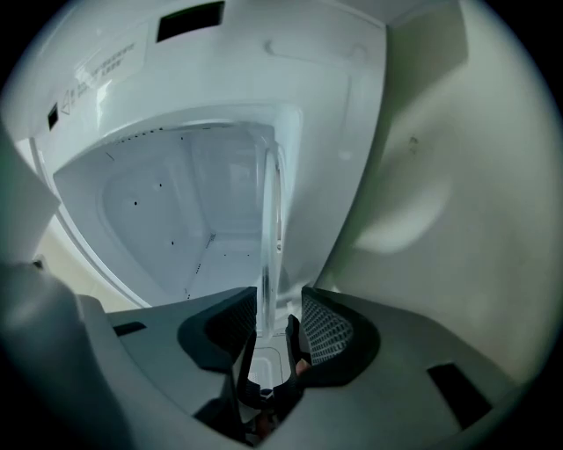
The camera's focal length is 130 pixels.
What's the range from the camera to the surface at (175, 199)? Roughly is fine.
23 centimetres.
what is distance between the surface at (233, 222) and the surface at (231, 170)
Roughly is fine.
15 centimetres.
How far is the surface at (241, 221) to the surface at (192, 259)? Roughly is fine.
17 centimetres.
